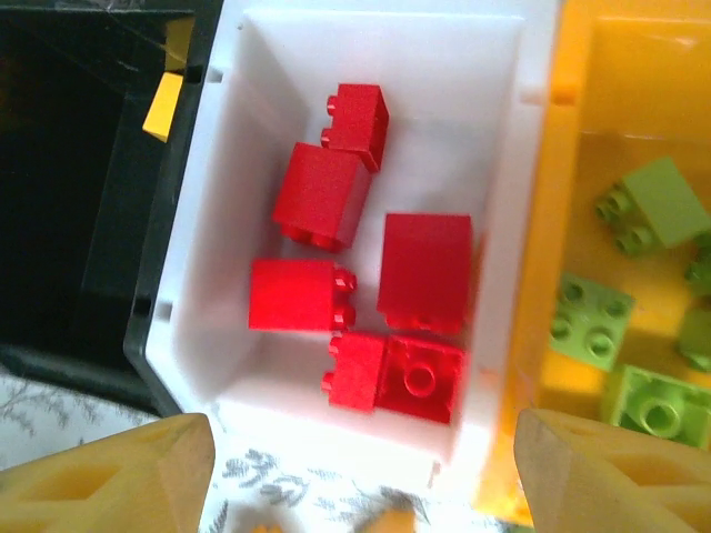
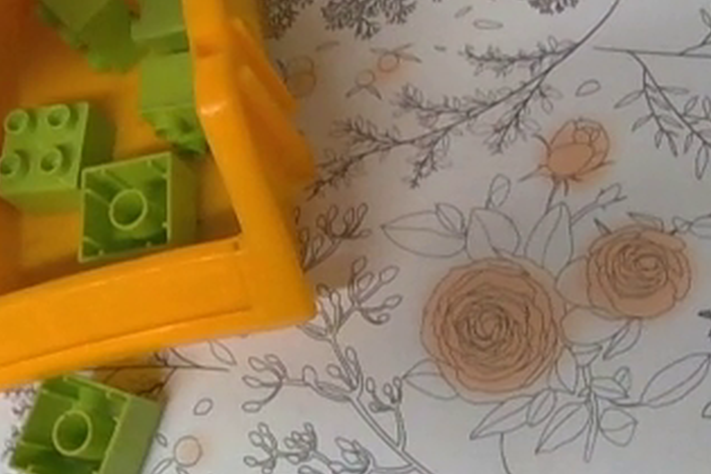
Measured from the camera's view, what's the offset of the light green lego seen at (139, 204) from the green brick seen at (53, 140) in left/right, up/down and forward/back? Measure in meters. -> right by 0.031 m, then down by 0.021 m, then back by 0.013 m
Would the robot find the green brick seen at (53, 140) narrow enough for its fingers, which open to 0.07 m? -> yes
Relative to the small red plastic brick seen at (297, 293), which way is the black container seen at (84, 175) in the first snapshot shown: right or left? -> left
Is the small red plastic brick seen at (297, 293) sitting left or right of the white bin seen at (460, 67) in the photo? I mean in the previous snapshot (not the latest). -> left
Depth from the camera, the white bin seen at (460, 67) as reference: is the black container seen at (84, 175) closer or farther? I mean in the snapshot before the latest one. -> farther
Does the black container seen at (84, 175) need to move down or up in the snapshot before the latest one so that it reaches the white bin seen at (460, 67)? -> up
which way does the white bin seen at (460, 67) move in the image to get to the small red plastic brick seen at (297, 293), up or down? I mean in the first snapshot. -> down
